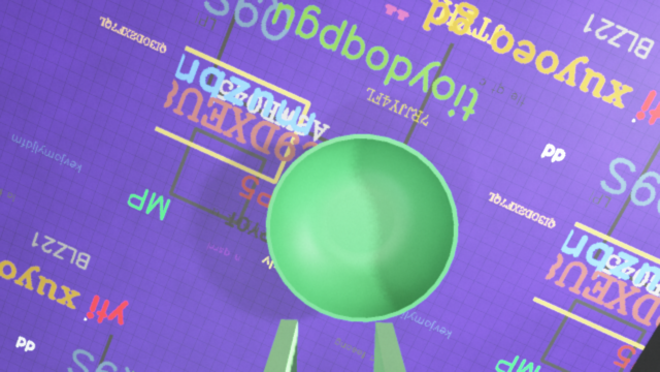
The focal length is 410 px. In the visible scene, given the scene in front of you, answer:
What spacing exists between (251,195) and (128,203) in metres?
0.109

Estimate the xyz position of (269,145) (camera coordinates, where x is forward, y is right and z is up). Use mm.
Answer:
(344, -51, 34)

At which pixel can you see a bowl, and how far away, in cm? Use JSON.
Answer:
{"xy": [362, 227], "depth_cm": 34.5}

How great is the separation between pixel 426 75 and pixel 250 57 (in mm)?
144

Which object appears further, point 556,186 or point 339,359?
point 339,359

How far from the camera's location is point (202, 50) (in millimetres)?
337

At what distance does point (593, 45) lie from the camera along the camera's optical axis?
31.9 cm

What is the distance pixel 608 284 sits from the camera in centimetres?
34.3

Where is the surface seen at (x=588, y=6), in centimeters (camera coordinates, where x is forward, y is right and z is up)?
(31.6, 19.9, 13.8)

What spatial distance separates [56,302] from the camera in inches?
14.73

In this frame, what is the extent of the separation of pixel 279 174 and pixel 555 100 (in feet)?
0.753

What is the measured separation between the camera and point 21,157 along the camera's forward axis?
1.173ft

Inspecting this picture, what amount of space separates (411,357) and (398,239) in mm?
108

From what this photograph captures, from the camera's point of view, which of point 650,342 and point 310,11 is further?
point 650,342

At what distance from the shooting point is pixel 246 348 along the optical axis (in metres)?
0.370

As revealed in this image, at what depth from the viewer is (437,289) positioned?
1.156ft

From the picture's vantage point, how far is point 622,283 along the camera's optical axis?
1.124 ft

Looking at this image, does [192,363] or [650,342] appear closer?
[192,363]
